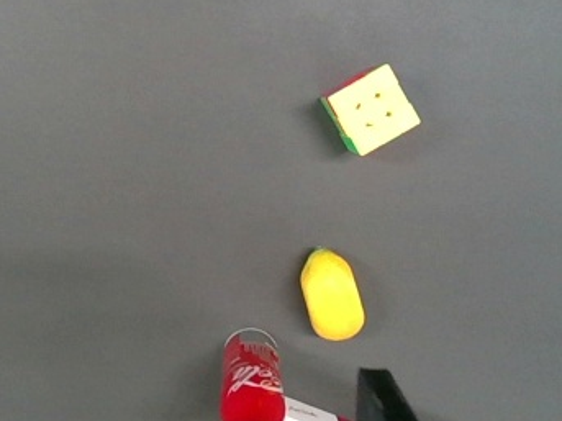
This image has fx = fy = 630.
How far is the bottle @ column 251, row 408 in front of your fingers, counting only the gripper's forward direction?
11.6 in
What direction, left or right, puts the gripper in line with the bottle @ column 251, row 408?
Right
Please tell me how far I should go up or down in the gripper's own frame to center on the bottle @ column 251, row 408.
Down: 6.6 in
